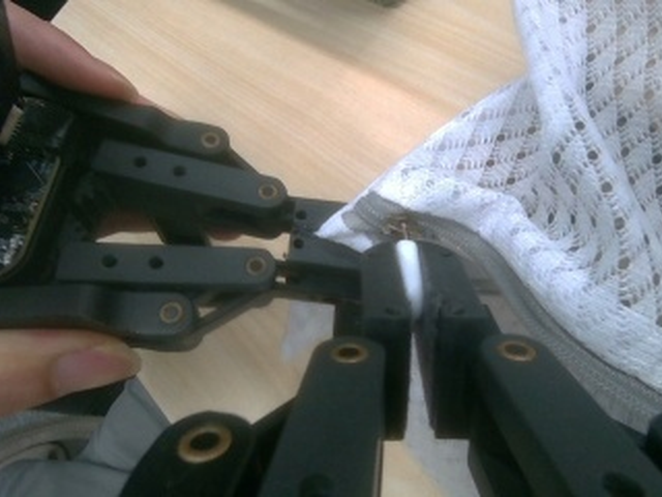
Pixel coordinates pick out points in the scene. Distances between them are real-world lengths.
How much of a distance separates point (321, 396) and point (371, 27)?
213 millimetres

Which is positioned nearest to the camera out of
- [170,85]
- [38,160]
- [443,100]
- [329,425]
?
[329,425]

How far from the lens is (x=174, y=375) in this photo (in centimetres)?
21.9

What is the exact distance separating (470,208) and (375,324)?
0.051 meters

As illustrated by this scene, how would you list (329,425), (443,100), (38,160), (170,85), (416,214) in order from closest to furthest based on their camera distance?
(329,425), (38,160), (416,214), (443,100), (170,85)

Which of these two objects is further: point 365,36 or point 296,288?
point 365,36

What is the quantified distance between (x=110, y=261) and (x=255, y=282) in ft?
0.094

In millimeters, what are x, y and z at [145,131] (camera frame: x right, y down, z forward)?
(-42, -27, 106)

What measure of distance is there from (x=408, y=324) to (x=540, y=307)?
5.2 centimetres

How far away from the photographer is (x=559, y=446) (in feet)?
0.192

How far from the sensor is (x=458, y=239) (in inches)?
5.03

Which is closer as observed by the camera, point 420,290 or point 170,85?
point 420,290

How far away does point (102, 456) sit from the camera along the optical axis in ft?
0.993

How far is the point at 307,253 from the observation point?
0.130m

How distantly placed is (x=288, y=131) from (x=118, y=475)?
23.4 centimetres

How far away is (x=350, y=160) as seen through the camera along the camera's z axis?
21.2 cm

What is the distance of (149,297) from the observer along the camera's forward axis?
9.1 centimetres

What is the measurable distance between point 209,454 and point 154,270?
0.132 ft

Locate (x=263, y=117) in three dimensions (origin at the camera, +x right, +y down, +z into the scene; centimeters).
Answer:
(-3.6, -7.1, 24.5)

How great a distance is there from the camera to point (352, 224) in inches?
5.26

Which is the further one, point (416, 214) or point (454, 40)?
point (454, 40)

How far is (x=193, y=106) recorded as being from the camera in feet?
0.891

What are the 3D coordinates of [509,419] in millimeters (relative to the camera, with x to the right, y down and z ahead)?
(28, 27, 69)
